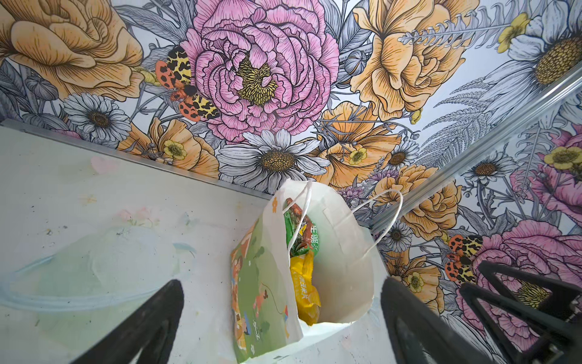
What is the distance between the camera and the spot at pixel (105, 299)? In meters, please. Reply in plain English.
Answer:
Measured from the camera, the spot at pixel (105, 299) is 0.341 meters away.
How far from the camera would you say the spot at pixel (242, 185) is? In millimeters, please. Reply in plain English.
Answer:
The spot at pixel (242, 185) has a depth from the camera of 679 millimeters.
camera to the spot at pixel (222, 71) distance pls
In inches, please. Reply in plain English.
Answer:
The camera is separated from the spot at pixel (222, 71) by 17.4 inches.
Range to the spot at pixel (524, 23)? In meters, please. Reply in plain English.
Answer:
The spot at pixel (524, 23) sits 0.448 meters from the camera.
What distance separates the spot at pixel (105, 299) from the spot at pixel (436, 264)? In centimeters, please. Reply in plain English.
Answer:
Between the spot at pixel (105, 299) and the spot at pixel (436, 264), the distance is 89.8 centimeters.
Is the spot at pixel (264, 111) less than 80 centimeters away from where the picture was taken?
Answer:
Yes
